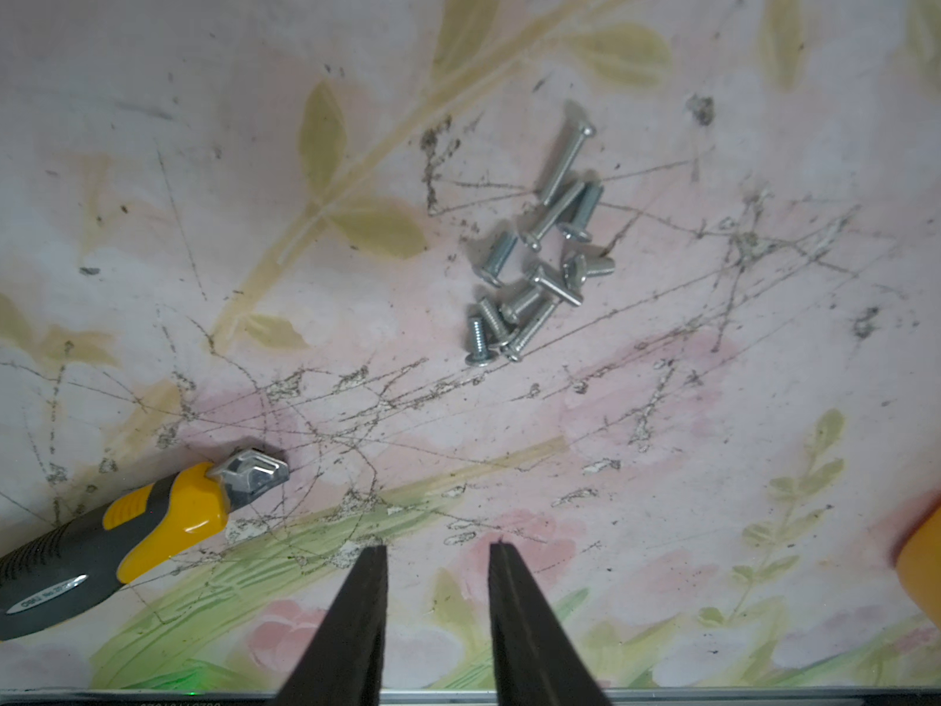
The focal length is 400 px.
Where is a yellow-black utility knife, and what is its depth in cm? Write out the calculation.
Location: (63, 572)
Edge pixels: (89, 512), (125, 584)
Span in the image = sqrt((125 - 89)^2 + (584 - 512)^2) = 80 px
True span: about 3.1 cm
Distance from the camera = focal length * true span / span in the image = 400 * 3.1 / 80 = 15.5 cm
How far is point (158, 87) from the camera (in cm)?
10.1
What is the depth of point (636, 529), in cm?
19.9
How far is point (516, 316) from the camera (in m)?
0.132
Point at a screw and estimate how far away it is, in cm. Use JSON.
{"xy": [584, 128], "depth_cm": 10.9}
